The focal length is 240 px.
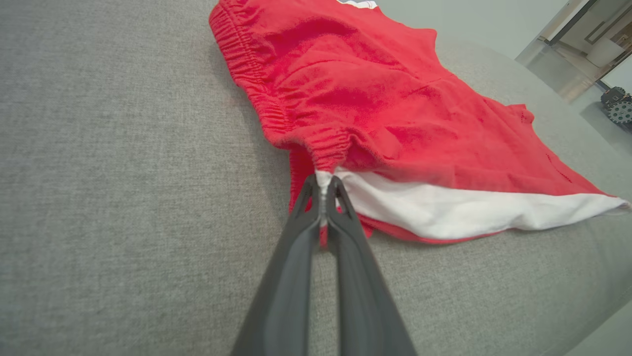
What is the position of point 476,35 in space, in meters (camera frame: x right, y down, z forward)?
(0.590, -0.493, 0.860)

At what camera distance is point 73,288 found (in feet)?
0.273

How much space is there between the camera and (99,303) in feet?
0.275

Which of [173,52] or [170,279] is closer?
[170,279]

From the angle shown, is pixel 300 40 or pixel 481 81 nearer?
pixel 300 40

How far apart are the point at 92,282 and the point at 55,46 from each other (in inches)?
5.59

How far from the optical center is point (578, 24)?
2708mm

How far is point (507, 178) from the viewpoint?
7.11 inches

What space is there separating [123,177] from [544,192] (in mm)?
285

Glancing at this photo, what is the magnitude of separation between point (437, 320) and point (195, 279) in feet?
0.403

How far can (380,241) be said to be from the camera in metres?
0.137

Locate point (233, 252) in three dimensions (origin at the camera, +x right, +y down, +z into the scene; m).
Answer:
(-0.036, 0.036, 0.107)

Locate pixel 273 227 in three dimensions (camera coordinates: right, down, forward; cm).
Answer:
(-2.0, 2.8, 11.8)

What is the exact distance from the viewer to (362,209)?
0.433 feet

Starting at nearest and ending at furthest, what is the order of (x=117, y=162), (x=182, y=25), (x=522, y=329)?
(x=117, y=162)
(x=522, y=329)
(x=182, y=25)

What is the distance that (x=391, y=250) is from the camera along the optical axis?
135 millimetres

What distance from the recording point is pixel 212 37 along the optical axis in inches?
7.09

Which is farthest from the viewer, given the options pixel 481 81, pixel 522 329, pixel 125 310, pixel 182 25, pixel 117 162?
pixel 481 81

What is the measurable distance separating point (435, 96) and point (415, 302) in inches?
6.53

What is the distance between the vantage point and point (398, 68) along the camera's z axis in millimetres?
215

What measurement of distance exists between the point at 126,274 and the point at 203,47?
151mm

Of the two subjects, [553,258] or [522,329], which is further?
[553,258]

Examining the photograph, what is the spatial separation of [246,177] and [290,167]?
2.5 cm
